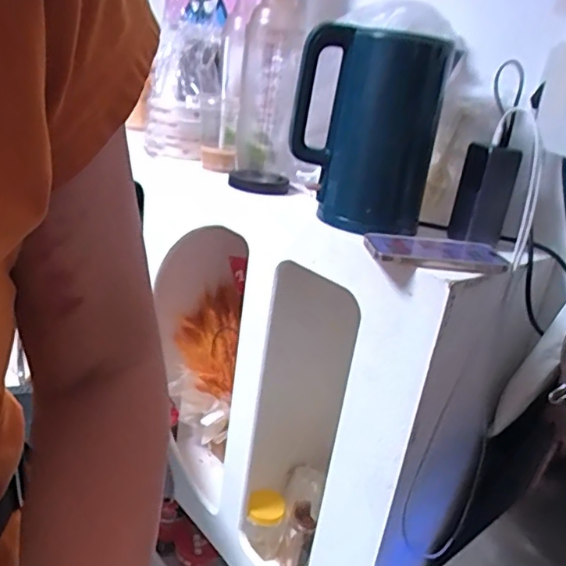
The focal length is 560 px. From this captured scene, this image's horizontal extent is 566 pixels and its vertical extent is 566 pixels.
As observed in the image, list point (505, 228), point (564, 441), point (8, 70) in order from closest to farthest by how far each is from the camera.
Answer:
1. point (8, 70)
2. point (564, 441)
3. point (505, 228)

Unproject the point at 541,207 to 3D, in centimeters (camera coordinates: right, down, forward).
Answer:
(37.1, -10.9, 80.3)

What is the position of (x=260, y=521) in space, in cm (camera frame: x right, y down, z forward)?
(-4.1, 43.1, 100.0)

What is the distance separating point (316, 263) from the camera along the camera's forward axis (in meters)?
0.764

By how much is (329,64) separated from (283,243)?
25.2 cm

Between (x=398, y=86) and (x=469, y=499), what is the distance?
60.5cm

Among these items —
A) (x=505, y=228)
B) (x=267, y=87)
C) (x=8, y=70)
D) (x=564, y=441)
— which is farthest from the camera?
(x=267, y=87)

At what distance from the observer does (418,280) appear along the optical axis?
63.8 cm

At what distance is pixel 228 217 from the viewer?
92.0 centimetres

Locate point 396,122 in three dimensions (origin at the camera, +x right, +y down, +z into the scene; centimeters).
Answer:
(14.9, -21.1, 73.8)

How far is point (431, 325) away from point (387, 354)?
80 mm

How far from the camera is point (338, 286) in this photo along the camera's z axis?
735 mm

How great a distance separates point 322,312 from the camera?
2.649 ft

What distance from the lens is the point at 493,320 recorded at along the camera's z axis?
0.693 metres

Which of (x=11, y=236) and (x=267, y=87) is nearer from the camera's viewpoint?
(x=11, y=236)

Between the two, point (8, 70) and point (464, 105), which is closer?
point (8, 70)

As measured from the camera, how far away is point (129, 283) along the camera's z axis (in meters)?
0.271

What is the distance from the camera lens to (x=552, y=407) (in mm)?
722

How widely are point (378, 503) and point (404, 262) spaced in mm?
324

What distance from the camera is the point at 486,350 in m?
0.729

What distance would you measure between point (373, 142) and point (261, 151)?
25.3 centimetres

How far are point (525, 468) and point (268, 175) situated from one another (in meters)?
0.591

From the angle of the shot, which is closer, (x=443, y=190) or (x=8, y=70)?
(x=8, y=70)
